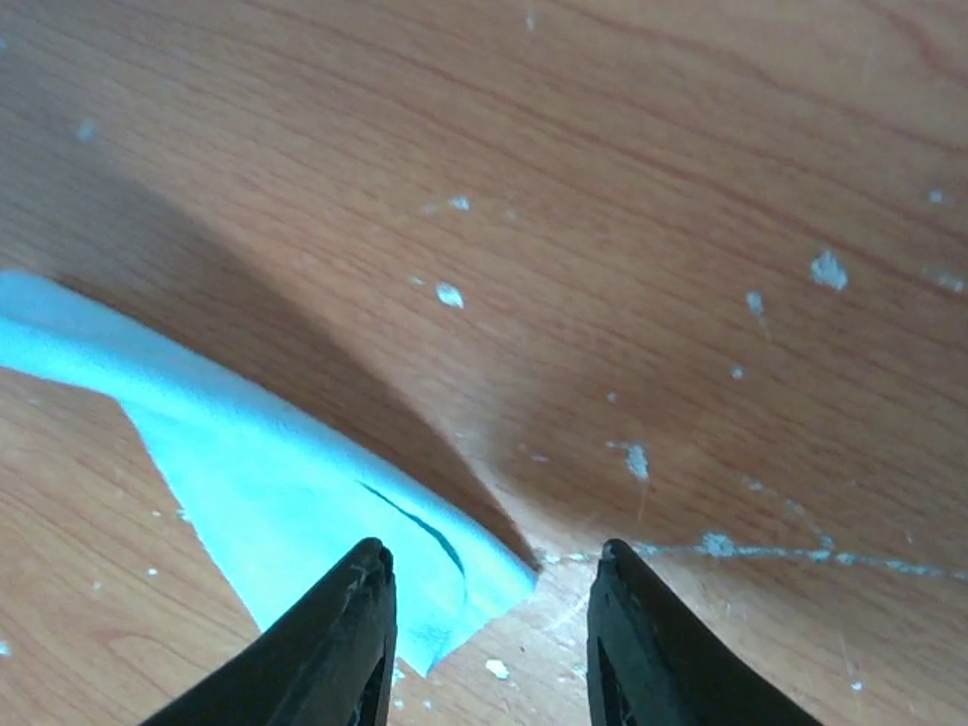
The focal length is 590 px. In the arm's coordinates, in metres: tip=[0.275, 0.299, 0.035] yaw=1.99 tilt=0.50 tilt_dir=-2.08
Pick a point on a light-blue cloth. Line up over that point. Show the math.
Light-blue cloth: at (277, 492)
Going straight down, the gripper lands at: (532, 510)
Error right in the picture ≈ -0.060 m
Error up in the picture ≈ -0.001 m
Picture right, in the arm's axes = (cos(yaw), sin(yaw)) = (cos(1.99), sin(1.99)) = (-0.407, 0.913)
Picture up, in the arm's axes = (-sin(yaw), cos(yaw)) = (-0.913, -0.407)
Move = error right × picture right + error up × picture up = -0.060 × (-0.407, 0.913) + (-0.001) × (-0.913, -0.407) = (0.025, -0.054) m
New position = tip + move = (0.275, 0.299) + (0.025, -0.054) = (0.300, 0.245) m
Length of the move = √(0.025² + (-0.054)²) = 0.060 m
Lined up before the move (within 0.02 m)? 0.060 ≥ 0.02, so no
